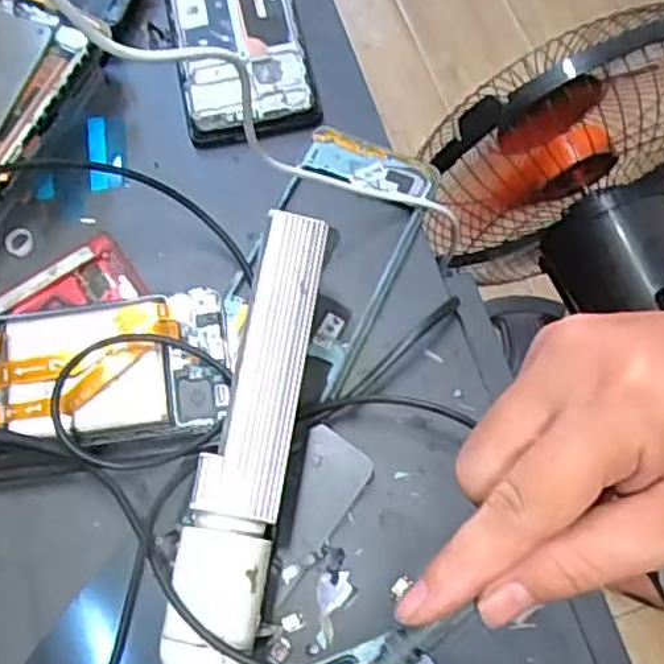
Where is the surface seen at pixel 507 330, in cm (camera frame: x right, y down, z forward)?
(25.7, -0.2, 116.8)

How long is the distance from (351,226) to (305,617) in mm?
195

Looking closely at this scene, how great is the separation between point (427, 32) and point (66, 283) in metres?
1.197

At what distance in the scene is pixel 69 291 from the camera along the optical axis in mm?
399

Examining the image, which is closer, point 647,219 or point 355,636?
point 355,636

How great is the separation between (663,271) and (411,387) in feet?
1.117

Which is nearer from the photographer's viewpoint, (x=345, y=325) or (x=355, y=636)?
(x=355, y=636)

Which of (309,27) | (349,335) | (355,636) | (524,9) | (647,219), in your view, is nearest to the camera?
(355,636)

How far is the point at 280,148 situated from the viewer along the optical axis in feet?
1.407

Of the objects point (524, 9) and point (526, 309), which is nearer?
point (526, 309)

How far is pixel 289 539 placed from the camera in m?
0.353

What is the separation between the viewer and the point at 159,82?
1.484 feet

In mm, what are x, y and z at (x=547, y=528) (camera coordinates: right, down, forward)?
(65, 59, 240)

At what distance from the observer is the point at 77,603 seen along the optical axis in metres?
0.345

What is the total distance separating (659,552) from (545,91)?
416 millimetres

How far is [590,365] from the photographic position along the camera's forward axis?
0.783ft

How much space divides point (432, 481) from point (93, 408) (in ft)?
0.526

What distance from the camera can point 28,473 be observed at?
0.363 m

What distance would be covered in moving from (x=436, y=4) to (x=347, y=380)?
4.021ft

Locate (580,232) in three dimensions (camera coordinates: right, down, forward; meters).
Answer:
(0.200, -0.080, 0.647)

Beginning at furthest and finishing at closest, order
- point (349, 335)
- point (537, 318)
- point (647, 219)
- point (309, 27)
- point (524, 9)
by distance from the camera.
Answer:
1. point (524, 9)
2. point (537, 318)
3. point (647, 219)
4. point (309, 27)
5. point (349, 335)

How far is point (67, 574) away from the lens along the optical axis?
0.349 meters

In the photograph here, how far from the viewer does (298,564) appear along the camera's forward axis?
1.146 ft
